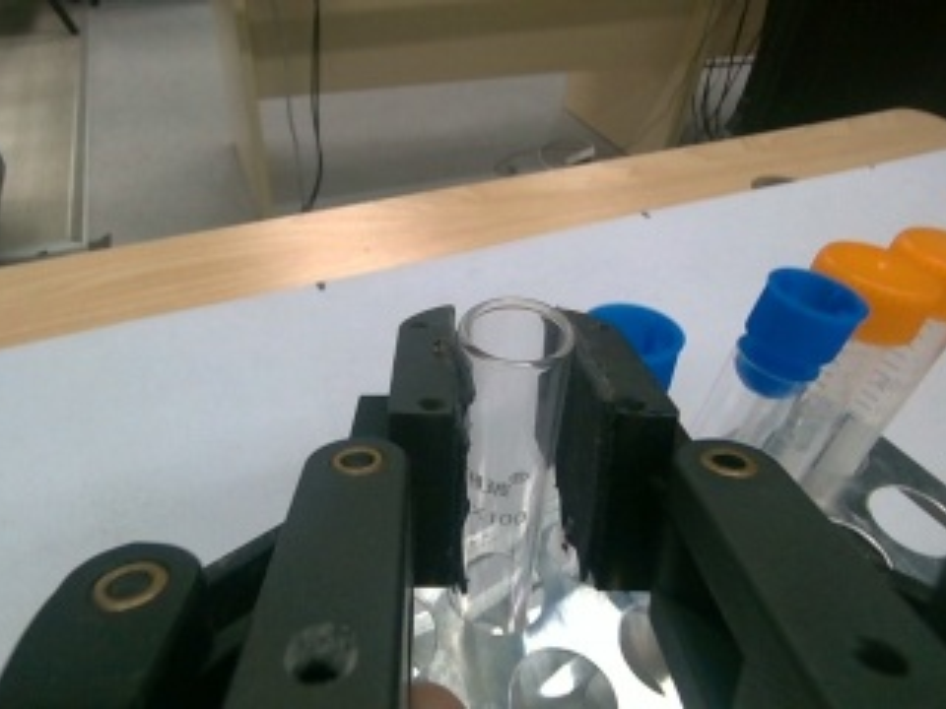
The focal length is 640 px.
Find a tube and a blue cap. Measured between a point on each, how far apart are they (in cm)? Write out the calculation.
Tube: at (501, 527), depth: about 9.2 cm
Blue cap: at (808, 311), depth: about 10.4 cm
Difference in the image plane: about 6.0 cm
Depth difference = 10.4 - 9.2 = 1.2 cm
Distance = sqrt(difference in the image plane^2 + depth difference^2) = sqrt(6.0^2 + 1.2^2) = 6.1 cm
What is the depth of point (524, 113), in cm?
226.0
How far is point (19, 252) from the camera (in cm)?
152.4
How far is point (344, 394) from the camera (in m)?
0.27
